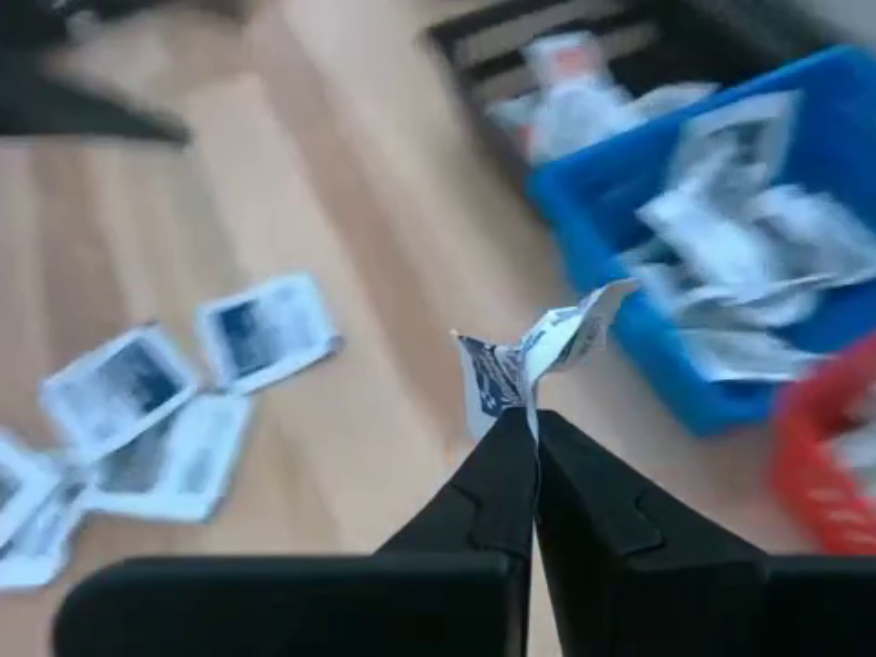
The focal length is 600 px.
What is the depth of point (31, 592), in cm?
20.2
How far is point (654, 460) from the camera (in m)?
0.216
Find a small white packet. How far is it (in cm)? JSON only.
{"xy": [265, 329], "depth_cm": 25.3}
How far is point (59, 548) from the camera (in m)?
0.208
